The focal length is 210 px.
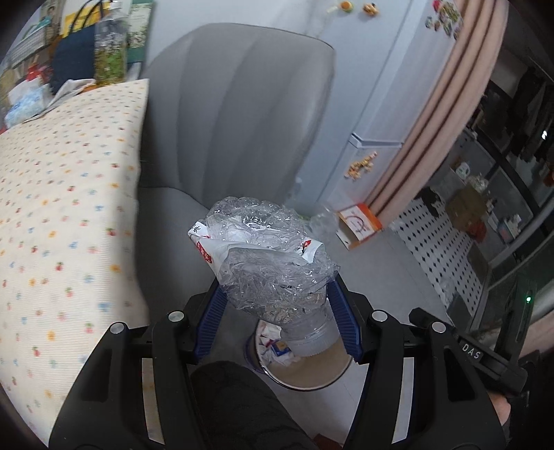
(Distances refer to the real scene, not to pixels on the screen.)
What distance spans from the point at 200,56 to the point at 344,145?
0.657 metres

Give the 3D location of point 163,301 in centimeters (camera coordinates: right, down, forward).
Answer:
(-23.0, 16.1, 36.6)

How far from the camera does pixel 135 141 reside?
0.228 meters

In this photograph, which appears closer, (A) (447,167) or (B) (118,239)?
(B) (118,239)

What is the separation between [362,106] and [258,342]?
834 millimetres

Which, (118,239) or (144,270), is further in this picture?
(144,270)

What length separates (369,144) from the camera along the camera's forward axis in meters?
0.790

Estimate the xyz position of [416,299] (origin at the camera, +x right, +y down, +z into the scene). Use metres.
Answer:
(0.860, 0.481, 1.046)

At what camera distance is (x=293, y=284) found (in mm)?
105

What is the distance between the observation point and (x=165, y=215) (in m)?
0.489

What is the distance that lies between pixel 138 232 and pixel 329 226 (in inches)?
27.81

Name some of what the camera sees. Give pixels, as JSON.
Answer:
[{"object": "crushed clear plastic bottle", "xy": [270, 266]}]

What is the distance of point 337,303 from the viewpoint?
9.6cm

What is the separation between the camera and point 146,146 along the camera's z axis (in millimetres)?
461

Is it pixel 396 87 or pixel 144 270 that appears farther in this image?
pixel 396 87

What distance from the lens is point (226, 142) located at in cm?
41.4

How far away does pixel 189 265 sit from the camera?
1.415 ft

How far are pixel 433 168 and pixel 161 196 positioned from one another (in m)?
1.213
